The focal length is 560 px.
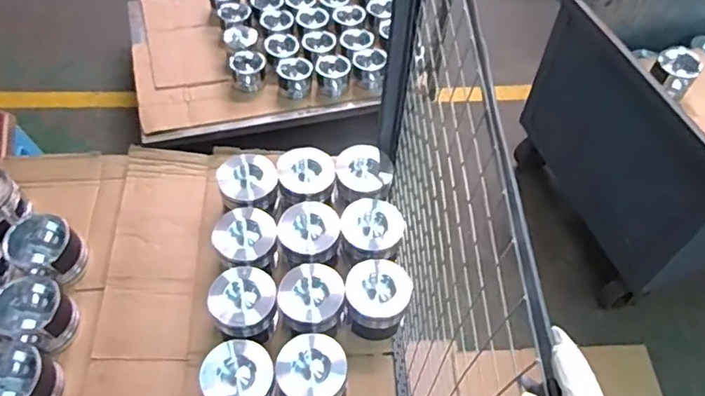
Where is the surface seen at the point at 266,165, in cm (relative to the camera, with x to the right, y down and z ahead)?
(-17.1, -6.4, 111.6)

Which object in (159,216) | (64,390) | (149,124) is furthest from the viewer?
(149,124)

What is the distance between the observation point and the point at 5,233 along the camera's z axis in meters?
1.019

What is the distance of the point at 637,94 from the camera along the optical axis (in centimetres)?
140.6

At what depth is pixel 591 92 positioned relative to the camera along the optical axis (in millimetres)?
1590

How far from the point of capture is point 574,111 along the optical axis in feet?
5.521

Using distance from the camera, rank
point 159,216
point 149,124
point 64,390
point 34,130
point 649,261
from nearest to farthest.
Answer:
point 64,390
point 159,216
point 649,261
point 149,124
point 34,130

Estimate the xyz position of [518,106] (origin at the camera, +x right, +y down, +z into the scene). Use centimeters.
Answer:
(57.4, -31.5, 196.6)

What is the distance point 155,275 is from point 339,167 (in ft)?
1.355

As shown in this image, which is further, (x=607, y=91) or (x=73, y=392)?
(x=607, y=91)

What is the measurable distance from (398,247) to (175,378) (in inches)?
18.20

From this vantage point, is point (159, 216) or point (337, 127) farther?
point (337, 127)

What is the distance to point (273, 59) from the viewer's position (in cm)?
195.1

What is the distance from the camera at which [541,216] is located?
1.620 m

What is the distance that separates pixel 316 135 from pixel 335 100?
0.467 feet

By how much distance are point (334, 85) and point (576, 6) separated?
79.4cm

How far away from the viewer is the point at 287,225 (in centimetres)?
104.4

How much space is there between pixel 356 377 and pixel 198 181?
0.531 meters

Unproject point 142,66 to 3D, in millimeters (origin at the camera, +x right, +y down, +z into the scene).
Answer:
(-749, -467, 2023)

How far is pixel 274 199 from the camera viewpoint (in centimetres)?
112.4

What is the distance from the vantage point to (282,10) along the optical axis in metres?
2.091

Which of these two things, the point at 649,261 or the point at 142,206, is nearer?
the point at 142,206

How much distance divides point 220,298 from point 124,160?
1.448 ft
